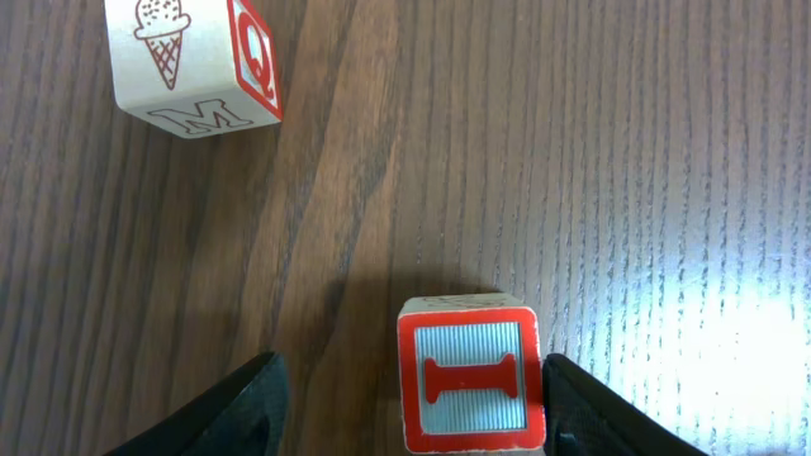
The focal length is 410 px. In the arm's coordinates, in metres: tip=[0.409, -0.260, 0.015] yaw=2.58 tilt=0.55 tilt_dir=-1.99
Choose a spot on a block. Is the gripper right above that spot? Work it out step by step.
Block: at (472, 393)
Spot straight below the gripper: (404, 373)
Offset right in the image ≈ 0.015 m
Offset up in the image ≈ -0.001 m
Image right, in the arm's axes = (cos(yaw), sin(yaw)) = (cos(2.58), sin(2.58)) = (-0.846, 0.533)
Image up, in the arm's axes = (-sin(yaw), cos(yaw)) = (-0.533, -0.846)
Move = offset right × image right + offset up × image up = 0.015 × (-0.846, 0.533) + (-0.001) × (-0.533, -0.846) = (-0.012, 0.009) m
Goal = tip + move = (0.409, -0.260) + (-0.012, 0.009) = (0.397, -0.251) m
Distance to move = √((-0.012)² + 0.009²) = 0.015 m
Lined up (within 0.02 m)? 0.015 < 0.02, so yes
